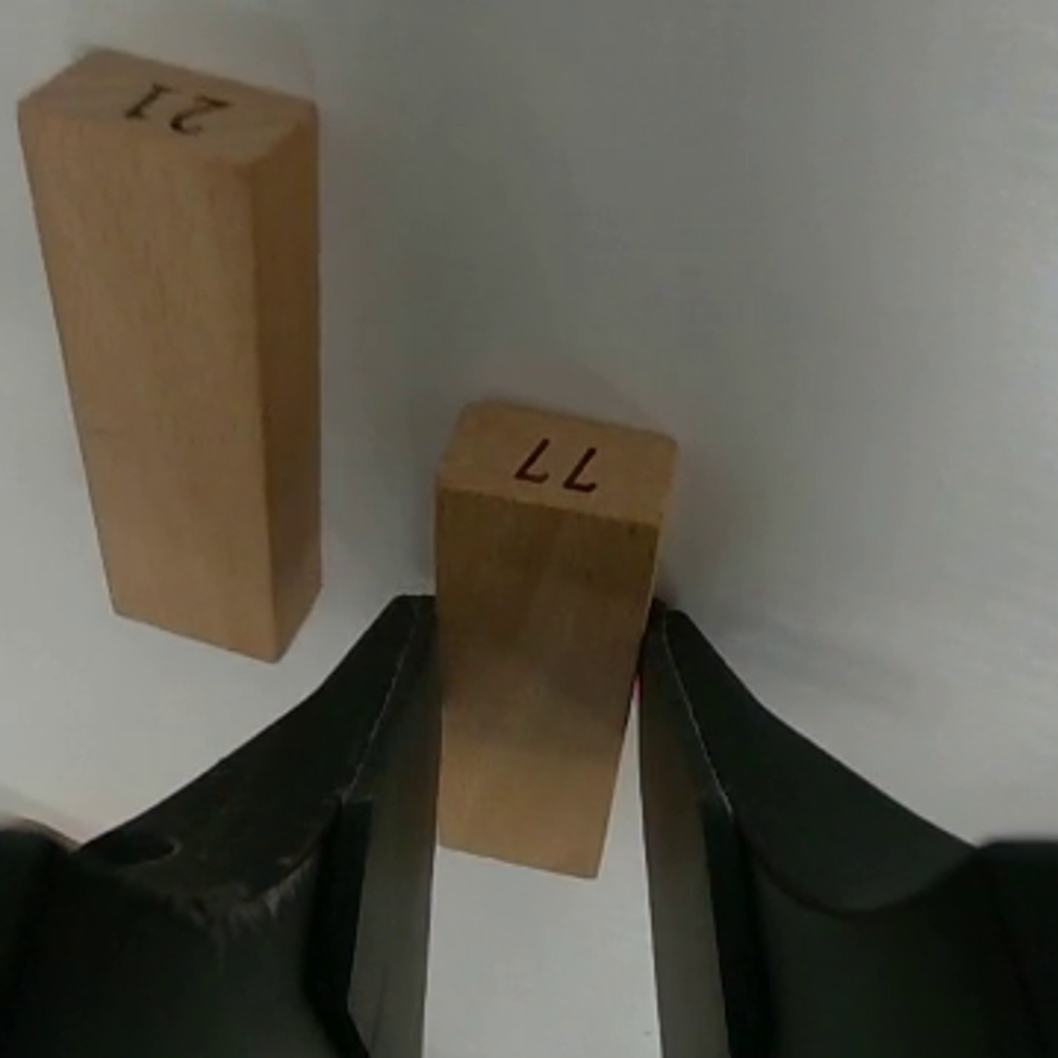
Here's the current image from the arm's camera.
Prompt: What would you say the width of the tan block near (172,178) is?
Response: 2.7cm

Prompt: how far away is the tan block near (172,178) from the camera in this shot
Response: 10.7cm

Prompt: From the camera, how far is the light tan cuboid near (552,502)?
Response: 11.8cm

